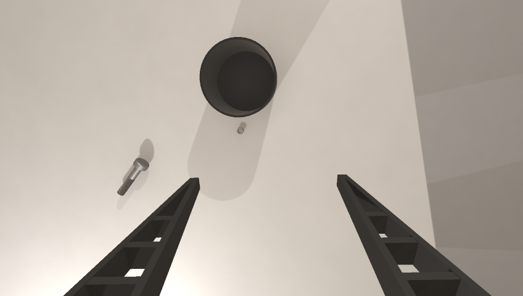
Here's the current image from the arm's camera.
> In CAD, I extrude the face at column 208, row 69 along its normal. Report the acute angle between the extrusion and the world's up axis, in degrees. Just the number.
88
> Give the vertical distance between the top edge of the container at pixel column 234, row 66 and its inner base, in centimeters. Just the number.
6.3
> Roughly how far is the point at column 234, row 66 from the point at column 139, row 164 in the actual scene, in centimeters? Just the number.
20.9
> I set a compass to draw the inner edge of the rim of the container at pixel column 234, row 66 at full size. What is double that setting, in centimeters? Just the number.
9.1
